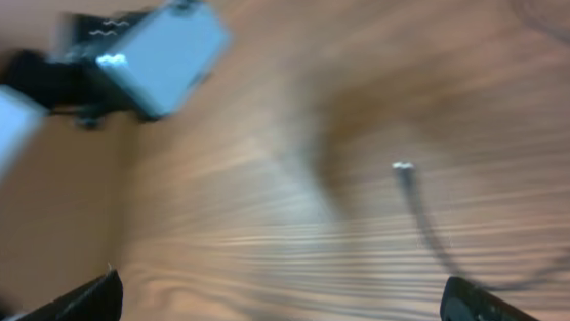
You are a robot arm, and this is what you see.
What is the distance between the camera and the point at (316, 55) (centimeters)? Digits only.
55

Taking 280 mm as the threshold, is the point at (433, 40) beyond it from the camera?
yes

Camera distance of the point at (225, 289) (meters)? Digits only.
0.58

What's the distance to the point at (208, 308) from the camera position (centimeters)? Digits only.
60

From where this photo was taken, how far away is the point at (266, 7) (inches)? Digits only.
27

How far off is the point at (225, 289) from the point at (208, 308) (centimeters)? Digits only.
6

